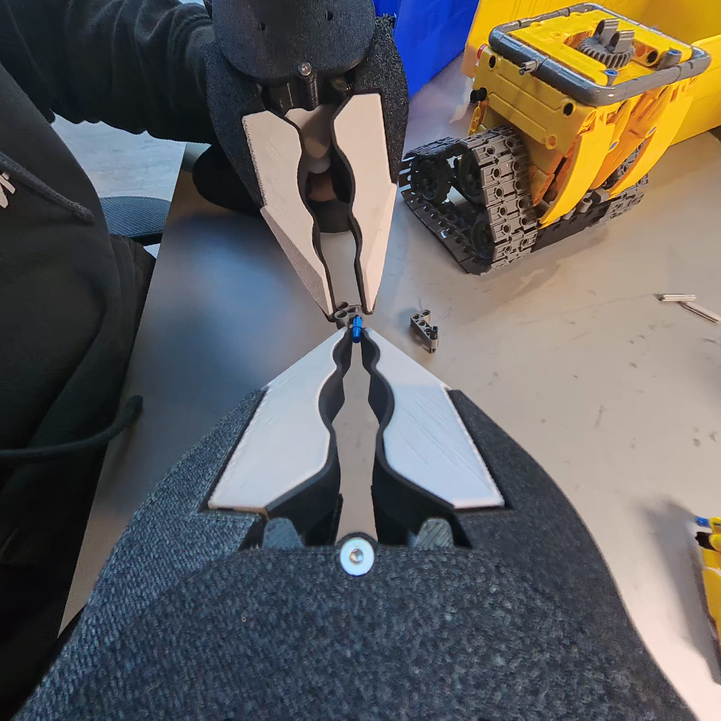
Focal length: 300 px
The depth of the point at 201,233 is 27.0 cm.
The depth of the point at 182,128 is 27.2 cm.
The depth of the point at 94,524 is 16.6 cm.
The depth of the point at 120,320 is 20.5 cm.
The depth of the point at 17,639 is 14.1 cm.
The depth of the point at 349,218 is 15.2 cm.
